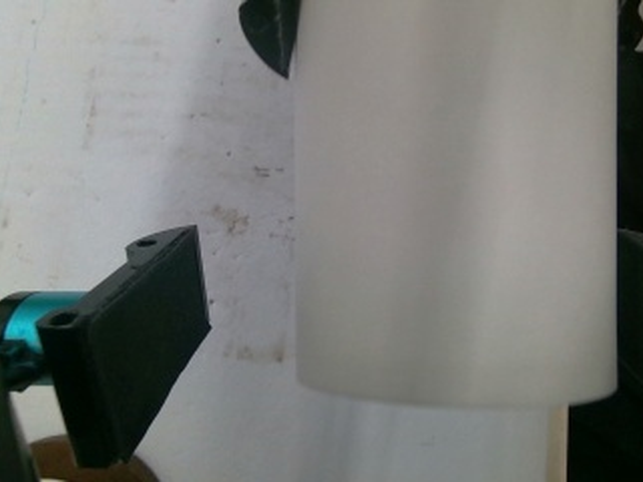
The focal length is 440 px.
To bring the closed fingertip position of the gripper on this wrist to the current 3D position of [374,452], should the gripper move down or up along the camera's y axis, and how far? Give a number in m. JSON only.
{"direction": "down", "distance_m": 0.099}

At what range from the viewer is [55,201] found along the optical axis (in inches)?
9.66

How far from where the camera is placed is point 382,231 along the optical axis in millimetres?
75

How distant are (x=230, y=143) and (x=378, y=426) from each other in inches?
6.68

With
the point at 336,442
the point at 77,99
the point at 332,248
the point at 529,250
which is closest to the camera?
the point at 529,250

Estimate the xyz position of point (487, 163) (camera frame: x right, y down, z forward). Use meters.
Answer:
(0.028, -0.013, 0.070)

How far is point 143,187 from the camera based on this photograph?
0.24m

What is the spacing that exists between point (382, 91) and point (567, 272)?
45 millimetres

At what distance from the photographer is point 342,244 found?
0.08 m

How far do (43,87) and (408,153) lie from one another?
10.19 inches

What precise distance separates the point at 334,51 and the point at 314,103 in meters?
0.01

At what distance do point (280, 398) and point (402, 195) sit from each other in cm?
17.7

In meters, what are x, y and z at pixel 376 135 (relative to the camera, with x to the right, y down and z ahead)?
(0.010, -0.018, 0.075)

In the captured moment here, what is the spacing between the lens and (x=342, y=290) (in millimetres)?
79

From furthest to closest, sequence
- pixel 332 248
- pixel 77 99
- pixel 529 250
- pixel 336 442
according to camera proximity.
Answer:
pixel 77 99, pixel 336 442, pixel 332 248, pixel 529 250

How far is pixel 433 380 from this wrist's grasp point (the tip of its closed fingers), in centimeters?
4.4

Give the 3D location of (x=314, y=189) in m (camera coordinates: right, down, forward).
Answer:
(-0.001, -0.010, 0.085)

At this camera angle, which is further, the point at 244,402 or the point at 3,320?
the point at 244,402

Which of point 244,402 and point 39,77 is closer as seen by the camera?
point 244,402

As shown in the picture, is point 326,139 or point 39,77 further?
point 39,77

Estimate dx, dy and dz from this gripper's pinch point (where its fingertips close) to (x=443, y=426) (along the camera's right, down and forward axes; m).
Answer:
(0.042, 0.087, 0.105)

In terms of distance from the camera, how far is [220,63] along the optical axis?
0.830 feet

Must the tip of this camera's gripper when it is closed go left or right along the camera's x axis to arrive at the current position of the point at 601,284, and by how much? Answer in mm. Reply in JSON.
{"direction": "right", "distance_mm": 24}

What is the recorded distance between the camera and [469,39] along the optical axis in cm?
7.0

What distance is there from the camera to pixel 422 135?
7.2cm

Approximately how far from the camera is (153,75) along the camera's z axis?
25.4cm

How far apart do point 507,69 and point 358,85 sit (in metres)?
0.03
